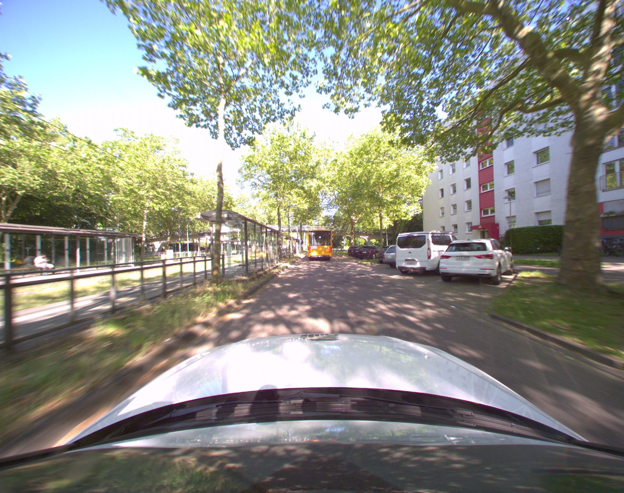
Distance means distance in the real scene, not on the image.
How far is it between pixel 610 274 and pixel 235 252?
141 ft

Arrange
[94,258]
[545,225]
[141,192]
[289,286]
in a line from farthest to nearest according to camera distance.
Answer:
[94,258], [545,225], [141,192], [289,286]

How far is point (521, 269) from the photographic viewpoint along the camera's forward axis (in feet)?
34.4

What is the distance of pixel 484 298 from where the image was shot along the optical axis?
20.5 feet

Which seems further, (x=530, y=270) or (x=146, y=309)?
(x=530, y=270)

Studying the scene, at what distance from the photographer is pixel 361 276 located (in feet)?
37.9

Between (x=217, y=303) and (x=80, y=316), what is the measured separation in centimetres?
237

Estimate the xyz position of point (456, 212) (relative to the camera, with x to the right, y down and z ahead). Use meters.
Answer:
(19.12, -4.38, 31.94)

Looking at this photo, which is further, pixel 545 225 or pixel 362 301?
pixel 545 225

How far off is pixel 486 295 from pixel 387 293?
268cm

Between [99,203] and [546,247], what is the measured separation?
145ft

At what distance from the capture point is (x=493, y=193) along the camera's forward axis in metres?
25.7

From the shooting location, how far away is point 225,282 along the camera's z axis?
7991 mm

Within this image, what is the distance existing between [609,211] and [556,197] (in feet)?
12.2

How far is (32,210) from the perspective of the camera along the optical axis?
3091cm

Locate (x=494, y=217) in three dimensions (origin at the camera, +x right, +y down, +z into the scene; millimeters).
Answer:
(19618, -2974, 25717)

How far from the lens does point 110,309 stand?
489 cm

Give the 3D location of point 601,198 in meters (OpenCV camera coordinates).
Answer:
(20.60, -3.34, 16.86)

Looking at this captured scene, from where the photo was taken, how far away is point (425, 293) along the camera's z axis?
24.2 ft

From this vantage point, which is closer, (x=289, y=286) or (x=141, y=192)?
(x=289, y=286)

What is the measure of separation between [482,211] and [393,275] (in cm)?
2306

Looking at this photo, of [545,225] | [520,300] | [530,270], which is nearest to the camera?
[520,300]

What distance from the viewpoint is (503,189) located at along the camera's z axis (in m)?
24.4
